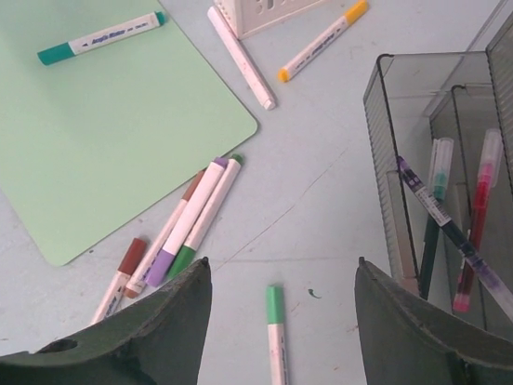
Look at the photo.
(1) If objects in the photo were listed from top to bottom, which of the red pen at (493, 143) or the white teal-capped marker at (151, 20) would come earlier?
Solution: The white teal-capped marker.
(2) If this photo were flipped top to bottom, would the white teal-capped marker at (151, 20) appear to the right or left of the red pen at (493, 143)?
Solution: Left.
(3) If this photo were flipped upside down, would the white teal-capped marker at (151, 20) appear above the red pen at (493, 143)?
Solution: No.
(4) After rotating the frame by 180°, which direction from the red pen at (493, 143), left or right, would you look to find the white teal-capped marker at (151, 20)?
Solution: Right.
